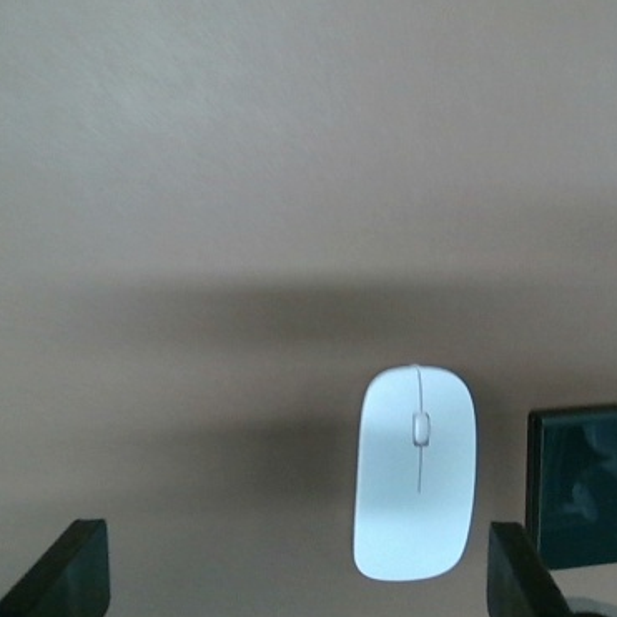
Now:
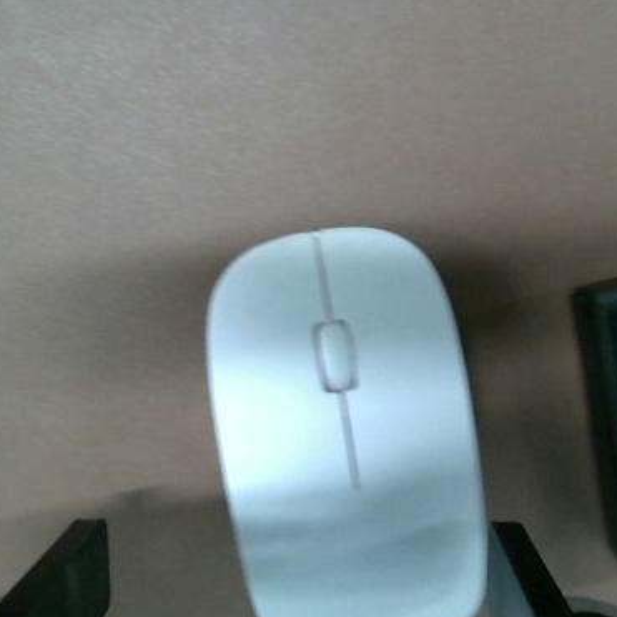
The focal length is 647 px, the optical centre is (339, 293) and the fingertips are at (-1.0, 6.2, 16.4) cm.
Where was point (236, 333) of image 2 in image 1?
[377, 409]
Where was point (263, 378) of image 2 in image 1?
[386, 432]
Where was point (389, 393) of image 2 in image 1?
[442, 450]
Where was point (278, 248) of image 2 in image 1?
[402, 374]
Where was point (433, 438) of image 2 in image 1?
[457, 476]
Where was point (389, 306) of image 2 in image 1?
[449, 411]
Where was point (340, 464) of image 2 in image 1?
[413, 479]
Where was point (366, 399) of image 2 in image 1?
[431, 451]
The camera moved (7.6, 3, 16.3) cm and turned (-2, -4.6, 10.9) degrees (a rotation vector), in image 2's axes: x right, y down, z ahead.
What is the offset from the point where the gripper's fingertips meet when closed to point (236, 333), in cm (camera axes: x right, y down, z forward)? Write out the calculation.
In image 1: (377, 409)
Lens distortion: small
Without the rotation = (377, 409) rotated by (2, 4.6, -10.9) degrees = (448, 373)
Shift in x = 448 - 236 = 212 px
Pixels from centre = 448 - 339 = 109 px
Depth = (focal length · move right - pixels from centre · move ahead) / shift = (647 · 7.6 - 109 · 16.3) / 212 = (4917.2 - 1776.7) / 212 = 3140.5 / 212 = 14.8 cm
Right of the camera = (x - centre x) · depth / focal length = (236 - 339) · 14.8 / 647 = -2.4 cm
Down from the camera = (y - centre y) · depth / focal length = (333 - 293) · 14.8 / 647 = 0.9 cm
From the fingertips = (right, down, depth) - fingertips = (-2.4, 0.9, 14.8) - (-1.0, 6.2, 16.4) = (-1.4, -5.3, -1.6) cm
Would the fingertips close on that exact spot? no
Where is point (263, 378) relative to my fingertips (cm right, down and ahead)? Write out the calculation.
In image 1: (386, 432)
Lens distortion: small
Without the rotation = (386, 432) rotated by (2, 4.6, -10.9) degrees = (461, 394)
Shift in x = 461 - 263 = 198 px
Pixels from centre = 461 - 339 = 122 px
Depth = (focal length · move right - pixels from centre · move ahead) / shift = (647 · 7.6 - 122 · 16.3) / 198 = (4917.2 - 1988.6) / 198 = 2928.6 / 198 = 14.8 cm
Right of the camera = (x - centre x) · depth / focal length = (263 - 339) · 14.8 / 647 = -1.7 cm
Down from the camera = (y - centre y) · depth / focal length = (378 - 293) · 14.8 / 647 = 1.9 cm
From the fingertips = (right, down, depth) - fingertips = (-1.7, 1.9, 14.8) - (-1.0, 6.2, 16.4) = (-0.7, -4.3, -1.6) cm
Would the fingertips close on that exact spot? no
